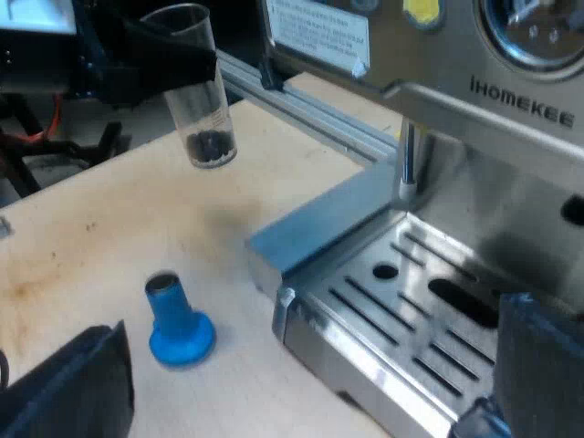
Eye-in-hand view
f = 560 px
What is the depth value of the blue tamper near (178, 324)? Round it.
~41 centimetres

Is the spot at (282, 369) further away from the camera than the espresso machine near (474, 100)?
Yes

how far away is the spot at (488, 45) from the camera in this shot
Round it.
~18 centimetres

The blue tamper near (178, 324) and the spot at (488, 45): distance? Round it.
~30 centimetres

How far does the bench near (109, 228) lie from the point of view of this shot? Round it.
~56 centimetres

How far does the spot at (39, 72) lie from the point of view of this shot? Round it.
~33 centimetres

how far away is the spot at (234, 124) from the camera in this shot
Round it.
~69 centimetres

